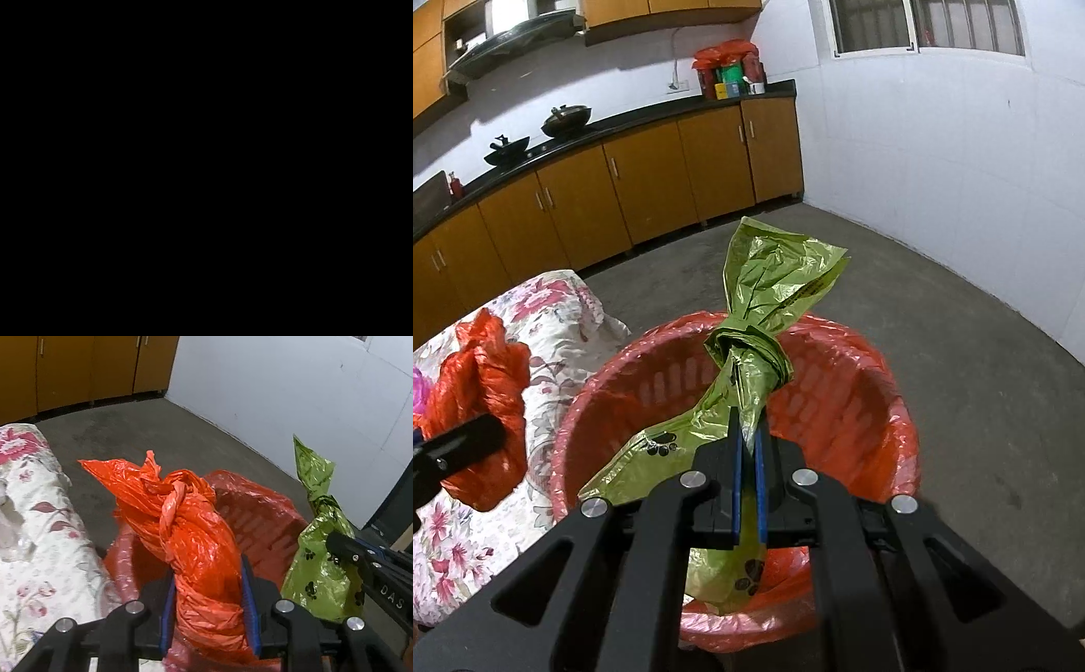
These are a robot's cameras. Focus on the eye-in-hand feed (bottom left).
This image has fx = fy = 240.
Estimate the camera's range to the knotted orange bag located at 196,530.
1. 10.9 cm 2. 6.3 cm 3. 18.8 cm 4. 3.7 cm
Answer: 1. 10.9 cm
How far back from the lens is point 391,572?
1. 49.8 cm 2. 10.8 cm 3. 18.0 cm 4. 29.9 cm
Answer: 2. 10.8 cm
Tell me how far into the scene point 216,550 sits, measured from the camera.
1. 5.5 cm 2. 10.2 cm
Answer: 2. 10.2 cm
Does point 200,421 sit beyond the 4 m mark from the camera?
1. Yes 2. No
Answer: 2. No
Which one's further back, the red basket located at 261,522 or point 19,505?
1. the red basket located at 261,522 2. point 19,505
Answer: 1. the red basket located at 261,522
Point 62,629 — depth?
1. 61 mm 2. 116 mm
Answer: 1. 61 mm
